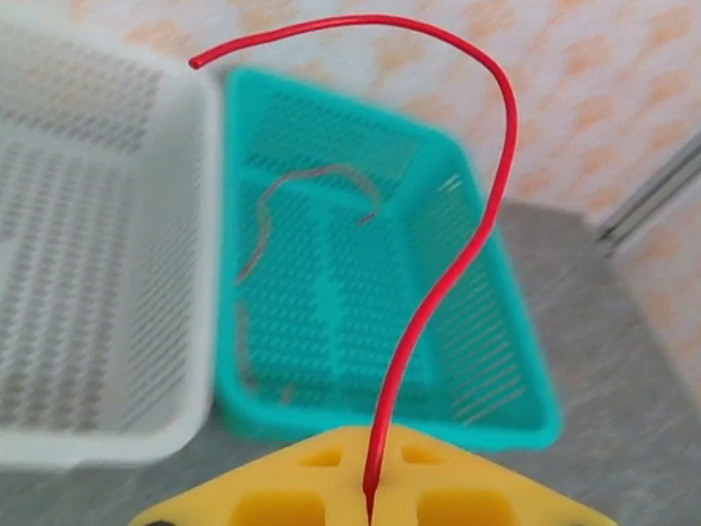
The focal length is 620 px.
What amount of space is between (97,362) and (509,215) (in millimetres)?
552

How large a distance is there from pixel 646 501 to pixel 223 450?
417 mm

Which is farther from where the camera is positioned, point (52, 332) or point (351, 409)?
point (351, 409)

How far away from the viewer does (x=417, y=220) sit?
26.08 inches

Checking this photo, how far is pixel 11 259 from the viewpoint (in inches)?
17.94

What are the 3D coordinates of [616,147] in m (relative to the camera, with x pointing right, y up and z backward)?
(0.352, 0.152, -0.804)

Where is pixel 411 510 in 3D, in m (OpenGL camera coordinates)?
(0.007, -0.027, -0.069)

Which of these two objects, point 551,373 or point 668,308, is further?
point 668,308

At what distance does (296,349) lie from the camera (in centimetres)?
52.2

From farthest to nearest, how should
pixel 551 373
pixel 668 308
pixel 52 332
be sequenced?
1. pixel 668 308
2. pixel 551 373
3. pixel 52 332

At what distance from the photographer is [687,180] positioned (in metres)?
0.844

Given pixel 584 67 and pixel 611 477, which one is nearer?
pixel 611 477

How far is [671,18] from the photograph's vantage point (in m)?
0.646

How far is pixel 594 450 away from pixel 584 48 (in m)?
0.419

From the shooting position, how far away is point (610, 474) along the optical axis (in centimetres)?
60.3

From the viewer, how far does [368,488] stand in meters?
0.074

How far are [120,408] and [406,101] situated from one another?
42.1 cm

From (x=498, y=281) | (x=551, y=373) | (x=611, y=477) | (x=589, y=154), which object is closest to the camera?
(x=498, y=281)

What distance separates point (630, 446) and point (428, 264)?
0.279 metres

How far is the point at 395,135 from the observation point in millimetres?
643

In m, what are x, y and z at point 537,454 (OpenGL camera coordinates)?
(0.172, -0.175, -0.576)

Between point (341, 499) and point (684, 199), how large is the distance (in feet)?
3.042

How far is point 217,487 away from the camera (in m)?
0.074
